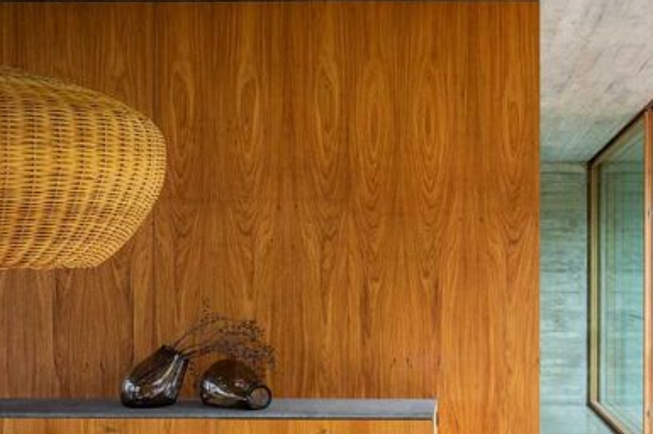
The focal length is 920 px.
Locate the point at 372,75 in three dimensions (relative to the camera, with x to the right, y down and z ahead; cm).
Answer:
(20, -60, 401)

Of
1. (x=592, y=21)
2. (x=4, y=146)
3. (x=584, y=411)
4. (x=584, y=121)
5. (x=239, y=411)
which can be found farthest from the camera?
(x=584, y=411)

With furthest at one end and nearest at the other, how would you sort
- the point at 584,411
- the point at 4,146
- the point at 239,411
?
the point at 584,411, the point at 239,411, the point at 4,146

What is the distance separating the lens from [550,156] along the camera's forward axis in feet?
29.2

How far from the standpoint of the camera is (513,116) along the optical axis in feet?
12.8

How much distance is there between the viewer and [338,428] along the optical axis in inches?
136

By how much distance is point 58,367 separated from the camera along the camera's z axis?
4.12 metres

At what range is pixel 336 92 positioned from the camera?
4.03 meters

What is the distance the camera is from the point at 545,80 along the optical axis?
5544 millimetres

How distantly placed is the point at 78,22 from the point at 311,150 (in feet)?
3.75

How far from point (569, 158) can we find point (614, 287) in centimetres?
168

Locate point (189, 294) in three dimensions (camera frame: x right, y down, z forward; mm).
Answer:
(-586, 338, 4055)

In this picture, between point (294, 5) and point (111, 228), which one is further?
point (294, 5)

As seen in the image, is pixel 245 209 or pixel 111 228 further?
pixel 245 209

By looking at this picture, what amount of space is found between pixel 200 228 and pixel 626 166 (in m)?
4.45

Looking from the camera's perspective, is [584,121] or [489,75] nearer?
[489,75]

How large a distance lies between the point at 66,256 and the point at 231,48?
252 centimetres

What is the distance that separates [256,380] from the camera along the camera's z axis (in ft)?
12.0

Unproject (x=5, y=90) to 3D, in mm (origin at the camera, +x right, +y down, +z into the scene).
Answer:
(-516, -201, 1598)

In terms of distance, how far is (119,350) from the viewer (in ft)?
13.4

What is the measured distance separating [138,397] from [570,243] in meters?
6.54

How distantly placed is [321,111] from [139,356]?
1324 millimetres

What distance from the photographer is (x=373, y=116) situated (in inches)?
157
